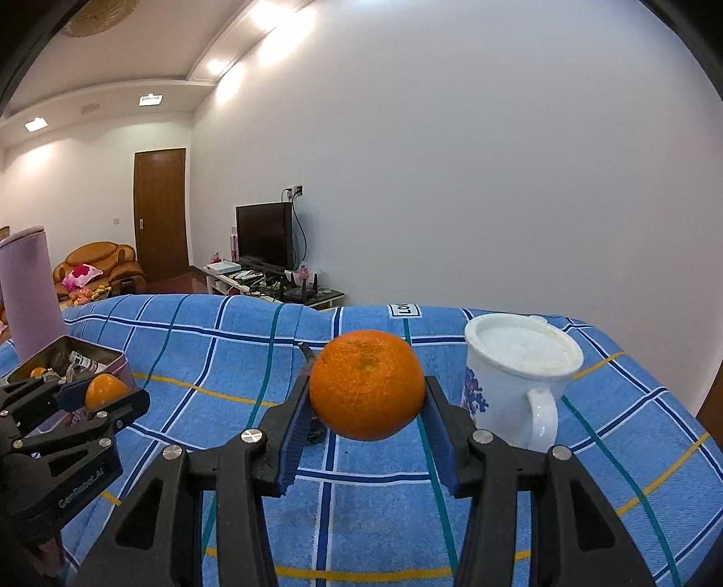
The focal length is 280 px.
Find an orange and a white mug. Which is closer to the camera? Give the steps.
Orange: at (367, 378), depth ~ 9.6 cm
White mug: at (523, 361), depth ~ 16.1 cm
Compare the depths: 9.6 < 16.1
Closer: orange
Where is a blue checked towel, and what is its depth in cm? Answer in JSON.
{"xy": [365, 512], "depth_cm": 15.0}
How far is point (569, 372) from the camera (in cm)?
14.8
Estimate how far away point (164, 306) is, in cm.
33.1
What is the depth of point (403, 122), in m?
1.112
